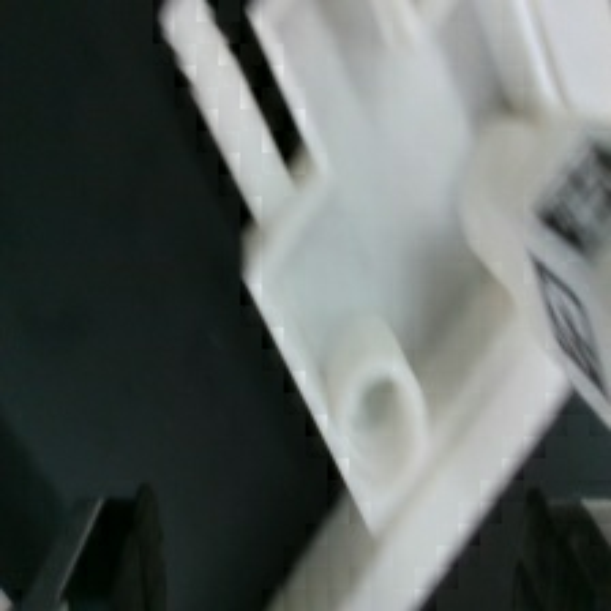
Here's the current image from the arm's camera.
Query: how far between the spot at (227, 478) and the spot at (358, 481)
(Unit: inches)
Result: 2.3
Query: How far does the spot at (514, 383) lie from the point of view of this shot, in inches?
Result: 6.4
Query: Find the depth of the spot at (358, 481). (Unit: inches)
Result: 6.4
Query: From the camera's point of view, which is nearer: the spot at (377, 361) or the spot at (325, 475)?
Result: spot at (377, 361)
